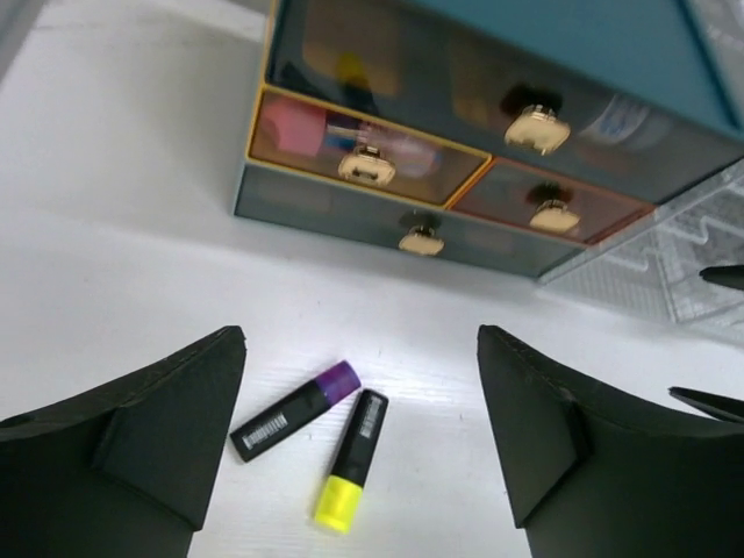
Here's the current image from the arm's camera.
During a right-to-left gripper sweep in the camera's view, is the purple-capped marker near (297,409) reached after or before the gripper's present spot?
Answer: after
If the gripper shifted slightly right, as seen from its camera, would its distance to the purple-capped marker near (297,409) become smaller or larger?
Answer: larger
